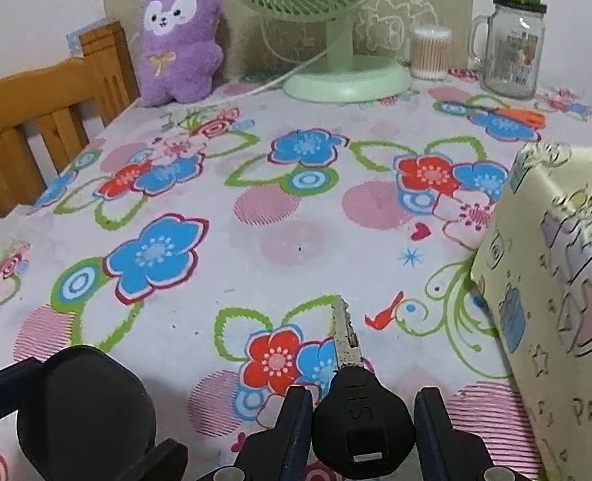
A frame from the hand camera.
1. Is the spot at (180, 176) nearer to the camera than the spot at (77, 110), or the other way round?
spot at (180, 176)
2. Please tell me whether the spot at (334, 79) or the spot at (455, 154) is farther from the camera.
spot at (334, 79)
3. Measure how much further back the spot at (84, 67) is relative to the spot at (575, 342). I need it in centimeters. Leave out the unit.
48.2
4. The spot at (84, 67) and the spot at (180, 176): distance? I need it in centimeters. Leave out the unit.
41.5
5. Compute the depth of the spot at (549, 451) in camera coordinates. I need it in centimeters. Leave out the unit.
12.7
